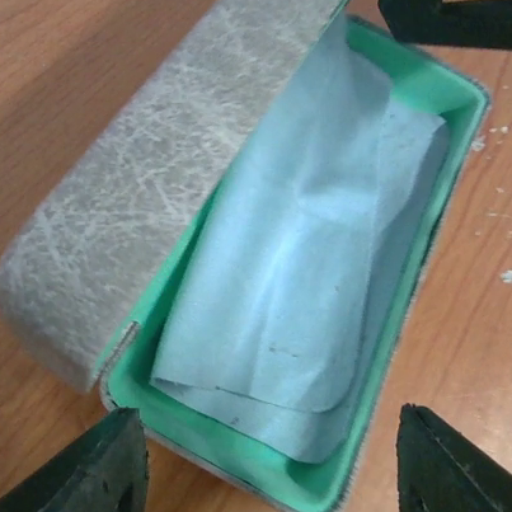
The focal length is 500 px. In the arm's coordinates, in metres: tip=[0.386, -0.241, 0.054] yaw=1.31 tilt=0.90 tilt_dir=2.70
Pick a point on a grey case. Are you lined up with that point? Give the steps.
Grey case: pixel (231, 463)
Going straight down, the gripper lands at: (242, 451)
Error right in the picture ~ -0.003 m
Error up in the picture ~ -0.003 m
Picture right, in the arm's axes = (cos(yaw), sin(yaw)) = (cos(1.31), sin(1.31)) = (0.258, 0.966)
Picture up, in the arm's axes = (-sin(yaw), cos(yaw)) = (-0.966, 0.258)
Move = error right * picture right + error up * picture up = -0.003 * (0.258, 0.966) + (-0.003) * (-0.966, 0.258) = (0.002, -0.004) m
Target = tip + move = (0.386, -0.241) + (0.002, -0.004) = (0.388, -0.245) m
Distance to move = sqrt(0.002**2 + (-0.004)**2) = 0.004 m
Lined up (within 0.02 m)? 0.004 < 0.02, so yes
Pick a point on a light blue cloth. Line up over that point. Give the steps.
Light blue cloth: pixel (294, 281)
Going straight down, the gripper lands at: (242, 451)
Error right in the picture ~ 0.015 m
Error up in the picture ~ 0.049 m
Picture right, in the arm's axes = (cos(yaw), sin(yaw)) = (cos(1.31), sin(1.31)) = (0.258, 0.966)
Picture up, in the arm's axes = (-sin(yaw), cos(yaw)) = (-0.966, 0.258)
Move = error right * picture right + error up * picture up = 0.015 * (0.258, 0.966) + 0.049 * (-0.966, 0.258) = (-0.043, 0.027) m
Target = tip + move = (0.386, -0.241) + (-0.043, 0.027) = (0.343, -0.214) m
Distance to move = sqrt((-0.043)**2 + 0.027**2) = 0.051 m
Already lined up (within 0.02 m)? 0.051 >= 0.02, so no
